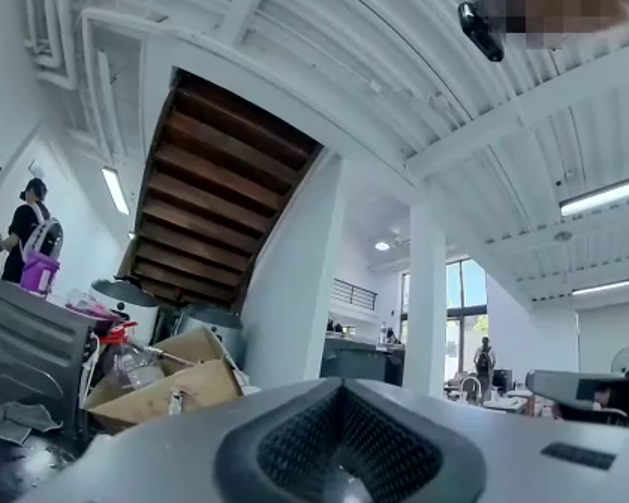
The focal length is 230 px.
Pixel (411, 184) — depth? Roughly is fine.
1.8 meters
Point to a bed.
Not in this picture
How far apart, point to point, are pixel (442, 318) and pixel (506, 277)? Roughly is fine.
2.9 meters
